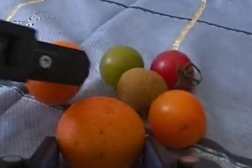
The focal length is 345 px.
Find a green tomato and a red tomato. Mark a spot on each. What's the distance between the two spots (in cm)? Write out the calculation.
Green tomato: pixel (121, 62), depth ≈ 20.7 cm
Red tomato: pixel (174, 66), depth ≈ 19.9 cm
Gap across the image ≈ 3.1 cm
Depth gap = 20.7 - 19.9 = 0.8 cm
Total distance = √(gap across the image² + depth gap²) = √(3.1² + 0.8²) = 3.2 cm
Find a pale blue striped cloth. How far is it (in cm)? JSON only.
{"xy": [244, 24], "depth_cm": 30.7}
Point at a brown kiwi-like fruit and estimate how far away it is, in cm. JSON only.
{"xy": [139, 87], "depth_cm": 18.5}
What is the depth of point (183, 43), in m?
0.268
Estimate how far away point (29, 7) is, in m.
0.328
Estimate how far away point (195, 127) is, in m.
0.162
